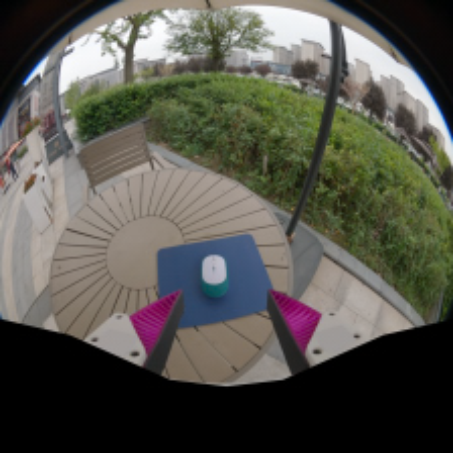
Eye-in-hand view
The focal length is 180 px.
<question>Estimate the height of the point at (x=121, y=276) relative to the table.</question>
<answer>around 0.0 cm</answer>
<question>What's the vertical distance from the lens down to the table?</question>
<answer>around 38.5 cm</answer>
